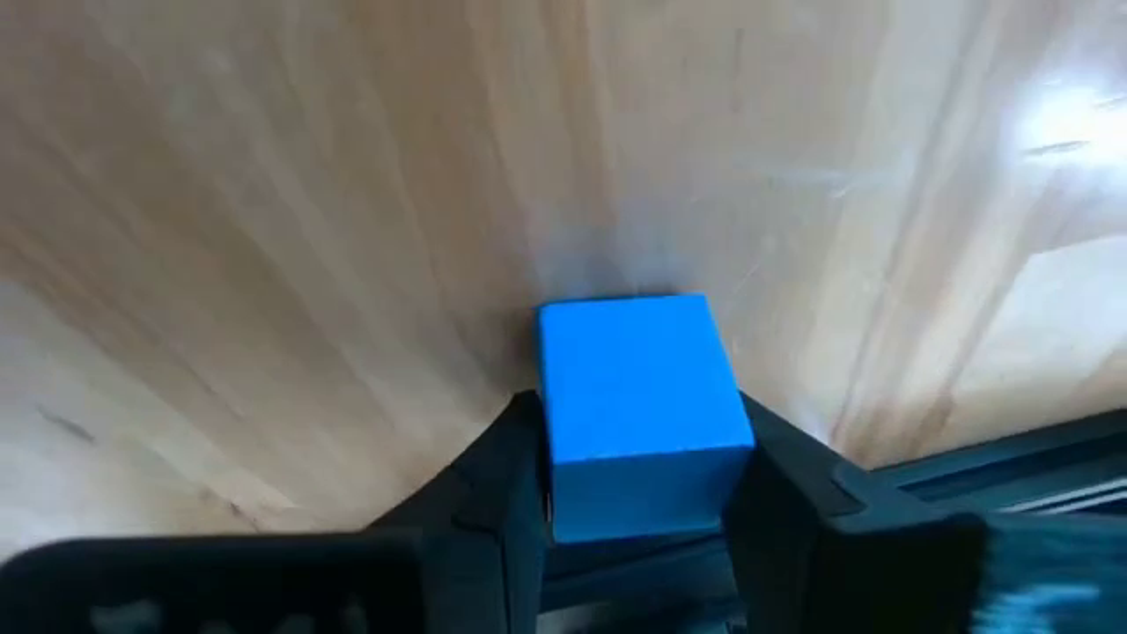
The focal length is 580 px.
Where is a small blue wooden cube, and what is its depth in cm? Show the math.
Location: (638, 409)
Edges: (546, 433), (748, 421)
Apparent size = √((748 − 546)² + (433 − 421)²) = 202 px
True size ≈ 2.9 cm
Distance = focal length × true size ÷ apparent size = 580 × 2.9 ÷ 202 = 8.3 cm
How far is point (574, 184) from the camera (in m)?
0.08
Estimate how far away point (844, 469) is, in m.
0.07
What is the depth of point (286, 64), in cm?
6.3
